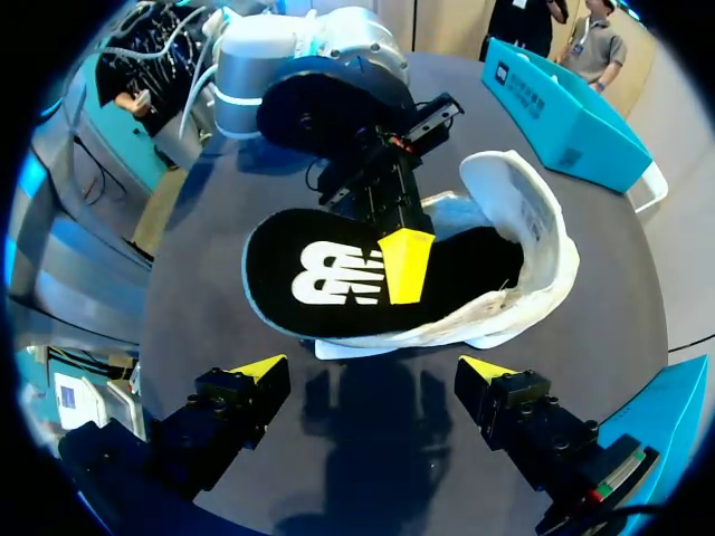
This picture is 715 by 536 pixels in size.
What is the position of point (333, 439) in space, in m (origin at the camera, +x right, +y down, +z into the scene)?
(-0.037, 0.153, 0.177)

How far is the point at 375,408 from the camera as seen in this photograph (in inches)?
7.40

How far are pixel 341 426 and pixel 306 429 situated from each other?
0.112ft

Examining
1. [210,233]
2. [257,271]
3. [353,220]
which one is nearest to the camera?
[257,271]

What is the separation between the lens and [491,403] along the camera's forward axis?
0.068 m

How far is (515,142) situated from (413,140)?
0.331 m

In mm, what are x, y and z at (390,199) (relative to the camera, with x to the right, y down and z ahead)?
(9, -42, 126)

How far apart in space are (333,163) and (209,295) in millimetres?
208

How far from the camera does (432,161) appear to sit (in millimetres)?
288

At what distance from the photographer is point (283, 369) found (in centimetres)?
9.9

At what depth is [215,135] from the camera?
35.3cm

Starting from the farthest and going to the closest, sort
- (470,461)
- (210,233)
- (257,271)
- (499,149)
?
1. (499,149)
2. (210,233)
3. (470,461)
4. (257,271)

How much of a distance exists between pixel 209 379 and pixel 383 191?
128mm

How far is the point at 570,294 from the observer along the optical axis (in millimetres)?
216

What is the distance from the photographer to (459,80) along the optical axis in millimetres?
404

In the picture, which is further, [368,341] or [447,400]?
[447,400]

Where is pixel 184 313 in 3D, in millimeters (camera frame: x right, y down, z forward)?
(-235, 48, 221)

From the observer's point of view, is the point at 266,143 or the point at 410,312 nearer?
the point at 410,312

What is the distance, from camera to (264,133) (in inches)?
4.68

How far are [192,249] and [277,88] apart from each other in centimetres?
26.3

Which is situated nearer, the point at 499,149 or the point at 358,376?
the point at 358,376

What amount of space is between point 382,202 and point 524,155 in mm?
342

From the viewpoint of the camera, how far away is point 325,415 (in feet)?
0.610
